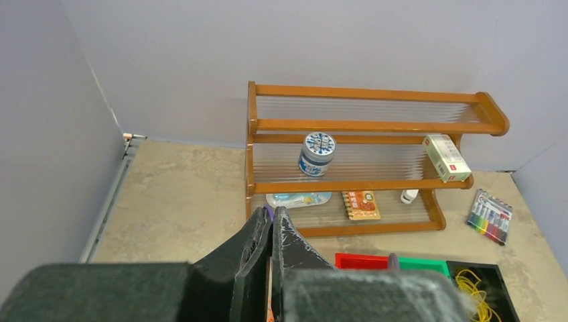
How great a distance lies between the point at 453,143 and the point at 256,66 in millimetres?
476

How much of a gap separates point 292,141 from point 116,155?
47.4 cm

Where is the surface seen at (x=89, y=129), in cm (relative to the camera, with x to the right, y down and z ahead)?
(-43.4, -7.4, 62.2)

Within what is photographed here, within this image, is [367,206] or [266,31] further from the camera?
[367,206]

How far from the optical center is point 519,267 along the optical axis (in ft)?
2.331

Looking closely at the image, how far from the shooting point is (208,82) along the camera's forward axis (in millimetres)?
632

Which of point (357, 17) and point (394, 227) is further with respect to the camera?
point (394, 227)

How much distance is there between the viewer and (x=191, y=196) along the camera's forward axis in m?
0.698

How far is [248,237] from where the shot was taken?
98mm

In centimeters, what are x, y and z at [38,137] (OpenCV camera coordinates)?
(-42.0, -4.5, 47.9)

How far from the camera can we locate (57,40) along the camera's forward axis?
0.504 m

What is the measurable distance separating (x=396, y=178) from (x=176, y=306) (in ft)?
2.127

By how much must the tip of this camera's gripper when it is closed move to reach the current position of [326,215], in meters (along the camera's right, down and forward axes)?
(0.103, 0.104, 0.569)

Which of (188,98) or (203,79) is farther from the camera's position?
(188,98)

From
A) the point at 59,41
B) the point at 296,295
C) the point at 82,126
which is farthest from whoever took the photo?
the point at 82,126

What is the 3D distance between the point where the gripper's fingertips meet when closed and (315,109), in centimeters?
42.8

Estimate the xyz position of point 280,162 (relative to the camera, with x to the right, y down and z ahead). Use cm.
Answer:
(-1.7, -0.2, 61.6)

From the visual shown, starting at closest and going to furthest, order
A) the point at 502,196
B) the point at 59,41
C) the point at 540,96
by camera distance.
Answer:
the point at 59,41 → the point at 540,96 → the point at 502,196

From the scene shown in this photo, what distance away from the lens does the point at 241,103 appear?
67.9 cm

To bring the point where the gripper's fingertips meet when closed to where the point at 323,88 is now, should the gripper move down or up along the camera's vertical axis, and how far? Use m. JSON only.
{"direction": "up", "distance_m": 0.166}

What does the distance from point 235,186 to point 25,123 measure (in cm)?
41.5

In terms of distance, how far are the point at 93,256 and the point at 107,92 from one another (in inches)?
14.32

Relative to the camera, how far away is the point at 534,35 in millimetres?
538

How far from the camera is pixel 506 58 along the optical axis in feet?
1.892

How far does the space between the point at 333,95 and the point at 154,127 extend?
1.594 feet

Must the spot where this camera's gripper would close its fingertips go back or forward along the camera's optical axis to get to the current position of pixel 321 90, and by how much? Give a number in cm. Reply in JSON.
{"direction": "forward", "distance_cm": 39.2}

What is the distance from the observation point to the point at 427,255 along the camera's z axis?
69.4 centimetres
